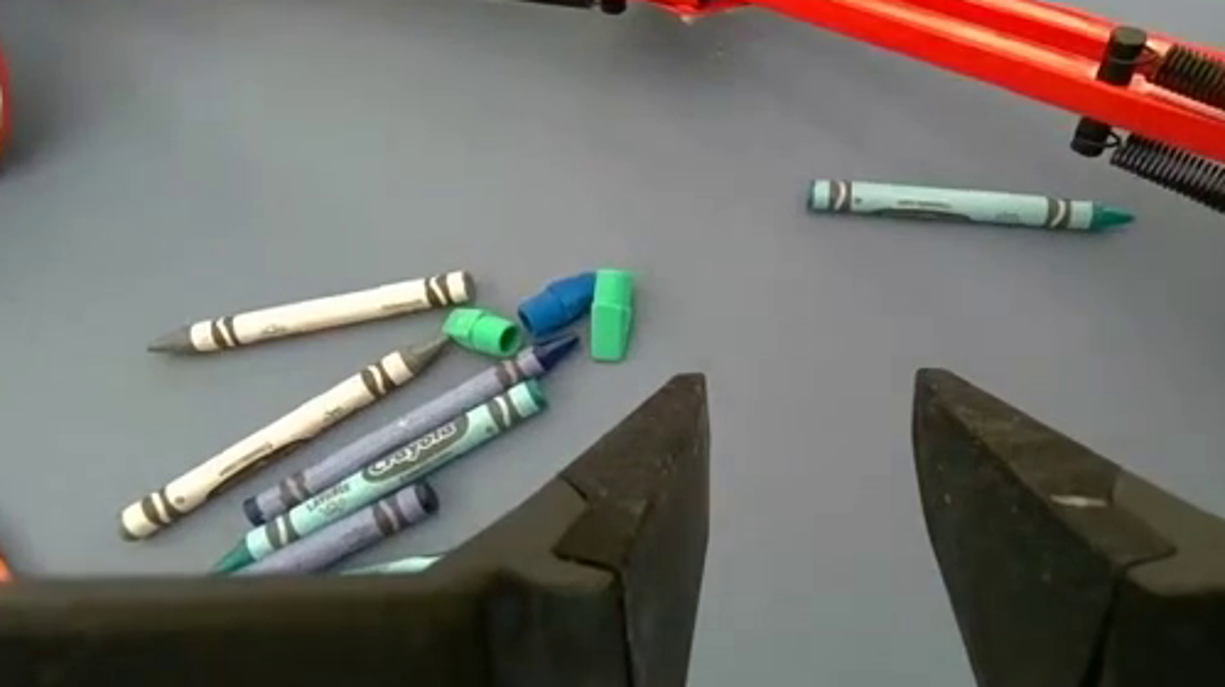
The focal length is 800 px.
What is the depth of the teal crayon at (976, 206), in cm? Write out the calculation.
Real size: about 9.0 cm
Edges: (809, 194), (1130, 218)
Size in pixels = sqrt((1130 - 809)^2 + (218 - 194)^2) = 322 px
Depth = focal length * real size / size in pixels = 800 * 9.0 / 322 = 22.4 cm
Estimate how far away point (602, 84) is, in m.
0.256
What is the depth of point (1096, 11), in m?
0.258
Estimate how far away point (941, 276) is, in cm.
22.1
